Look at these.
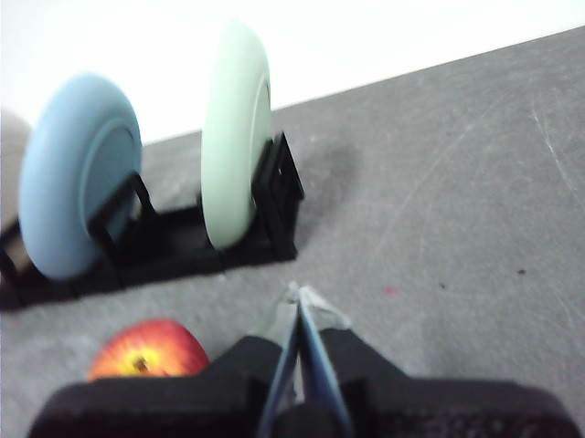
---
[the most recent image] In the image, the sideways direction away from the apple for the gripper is right.
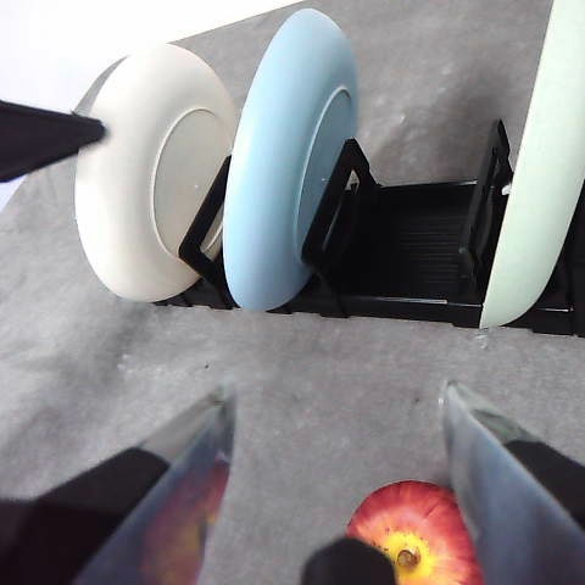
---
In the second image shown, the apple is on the right.
